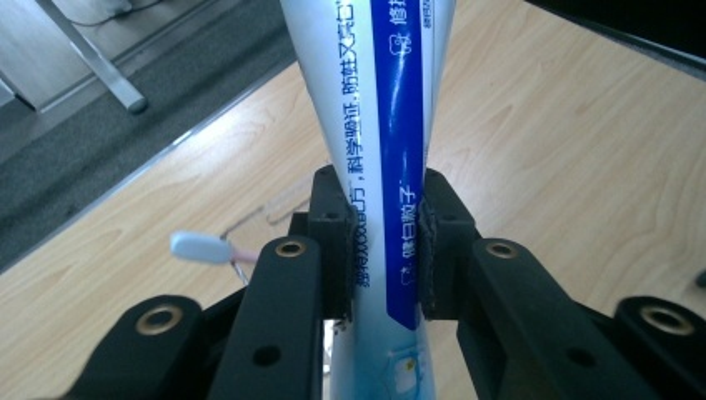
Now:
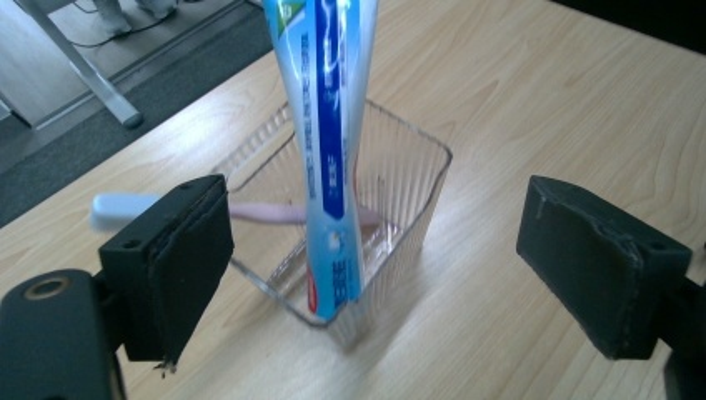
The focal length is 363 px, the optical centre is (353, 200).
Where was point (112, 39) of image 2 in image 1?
[113, 18]
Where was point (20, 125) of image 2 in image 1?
[25, 109]
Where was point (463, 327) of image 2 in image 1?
hidden
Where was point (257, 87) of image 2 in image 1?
[277, 105]
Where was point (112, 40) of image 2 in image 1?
[113, 19]
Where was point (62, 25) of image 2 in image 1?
[60, 3]
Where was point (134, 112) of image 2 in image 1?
[138, 97]
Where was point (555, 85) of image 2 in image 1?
[567, 112]
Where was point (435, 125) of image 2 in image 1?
[450, 152]
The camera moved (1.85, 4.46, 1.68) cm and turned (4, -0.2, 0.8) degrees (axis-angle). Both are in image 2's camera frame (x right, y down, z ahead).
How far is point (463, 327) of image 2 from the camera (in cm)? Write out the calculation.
In image 1: hidden, so can't triangulate
Depth by eye ≈ 23.9 cm
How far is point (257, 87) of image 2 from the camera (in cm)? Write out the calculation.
In image 1: (277, 105)
Lens distortion: small
With the camera's turn undone = (277, 105) rotated by (-4, 0.2, -0.8) degrees = (278, 133)
Disparity in y = 133 - 87 = 46 px
Pixels from centre = 133 - 200 = -67 px
Depth = (focal length · move down - pixels from centre · move ahead) / disparity = (363 · 4.46 - (-67) · 1.68) / 46 = (1618.98 - (-112.56)) / 46 = 1731.54 / 46 = 37.6 cm
